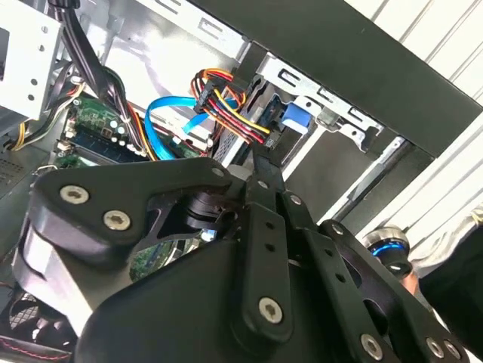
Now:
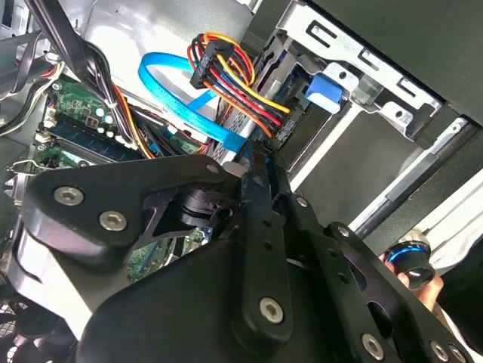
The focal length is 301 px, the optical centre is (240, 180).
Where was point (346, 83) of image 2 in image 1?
[312, 110]
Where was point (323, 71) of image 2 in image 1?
[294, 101]
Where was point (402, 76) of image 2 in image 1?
[351, 107]
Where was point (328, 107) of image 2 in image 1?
[299, 130]
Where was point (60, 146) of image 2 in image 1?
[78, 153]
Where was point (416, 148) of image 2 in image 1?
[367, 159]
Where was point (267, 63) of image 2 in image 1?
[255, 89]
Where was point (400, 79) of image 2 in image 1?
[350, 108]
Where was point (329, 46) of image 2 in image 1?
[295, 86]
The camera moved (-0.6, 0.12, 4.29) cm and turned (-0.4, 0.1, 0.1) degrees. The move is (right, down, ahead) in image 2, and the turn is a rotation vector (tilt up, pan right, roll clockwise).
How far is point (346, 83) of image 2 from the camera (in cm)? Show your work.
Same point in image 1: (312, 110)
Lens distortion: small
With the camera's turn undone = (312, 110) rotated by (0.4, -0.1, -0.1) degrees = (311, 108)
Parallax in x = 311 - 346 = -35 px
Pixels from centre = 311 - 240 = 71 px
Depth = (focal length * move right - pixels from centre * move ahead) / parallax = (301 * (-0.6) - 71 * 4.29) / (-35) = (-180.6 - 304.59) / (-35) = -485.19 / (-35) = 13.9 cm
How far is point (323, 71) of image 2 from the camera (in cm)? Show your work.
Same point in image 1: (294, 101)
Lens distortion: small
With the camera's turn undone = (294, 101) rotated by (0.4, -0.1, -0.1) degrees = (293, 99)
Parallax in x = 293 - 323 = -30 px
Pixels from centre = 293 - 240 = 53 px
Depth = (focal length * move right - pixels from centre * move ahead) / parallax = (301 * (-0.6) - 53 * 4.29) / (-30) = (-180.6 - 227.37) / (-30) = -407.97 / (-30) = 13.6 cm
